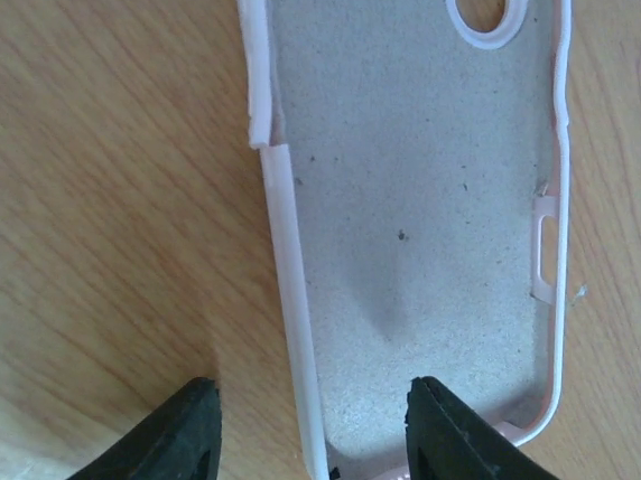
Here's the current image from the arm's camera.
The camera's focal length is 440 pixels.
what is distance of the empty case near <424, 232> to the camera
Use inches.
roughly 4.2 inches
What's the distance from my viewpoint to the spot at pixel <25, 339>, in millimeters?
roughly 79 millimeters
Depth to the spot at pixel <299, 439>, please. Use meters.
roughly 0.107 meters
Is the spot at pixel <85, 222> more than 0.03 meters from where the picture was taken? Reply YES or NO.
YES
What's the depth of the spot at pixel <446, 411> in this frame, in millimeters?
roughly 75 millimeters
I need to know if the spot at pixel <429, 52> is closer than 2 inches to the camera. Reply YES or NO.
NO
